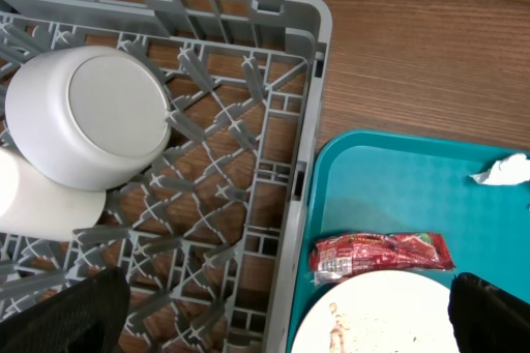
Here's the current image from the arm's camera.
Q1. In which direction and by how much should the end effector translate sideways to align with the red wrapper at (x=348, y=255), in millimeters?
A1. Something like 54 mm right.

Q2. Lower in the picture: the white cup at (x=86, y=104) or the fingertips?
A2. In the picture, the fingertips appear lower than the white cup at (x=86, y=104).

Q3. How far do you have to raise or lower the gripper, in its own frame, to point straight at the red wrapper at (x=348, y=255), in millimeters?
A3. Go 140 mm down.

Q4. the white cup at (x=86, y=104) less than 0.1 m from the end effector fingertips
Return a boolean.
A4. false

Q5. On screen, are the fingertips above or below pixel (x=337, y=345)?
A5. In the photo, the fingertips are above pixel (x=337, y=345).

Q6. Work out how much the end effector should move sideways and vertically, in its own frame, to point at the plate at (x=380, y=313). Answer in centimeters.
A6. It's 8.5 cm right and 19.0 cm down in the gripper's frame.

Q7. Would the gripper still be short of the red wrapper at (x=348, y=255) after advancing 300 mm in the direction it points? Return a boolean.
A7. false

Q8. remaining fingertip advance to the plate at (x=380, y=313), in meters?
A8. The plate at (x=380, y=313) is 0.152 m ahead.

